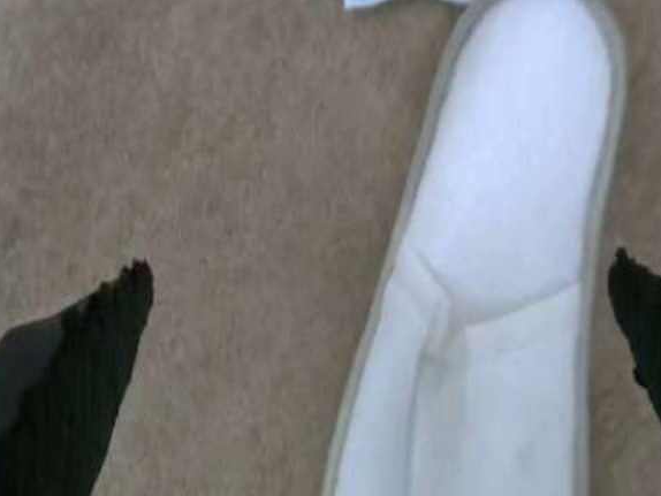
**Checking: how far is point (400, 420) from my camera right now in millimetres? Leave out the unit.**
245

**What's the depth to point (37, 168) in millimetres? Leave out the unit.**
372

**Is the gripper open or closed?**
The gripper is open, with its two fingers spread apart.

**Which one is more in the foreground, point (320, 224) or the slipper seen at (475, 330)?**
slipper seen at (475, 330)

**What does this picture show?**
It shows a white slipper on a brown carpet, seen between the dark fingers of a gripper.

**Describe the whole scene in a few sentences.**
A white slipper with a grey-beige trim lies on a brown carpet. Dark gripper fingers show at the left and right edges, and a bit of something pale blue is visible at the top. The picture is somewhat blurry.

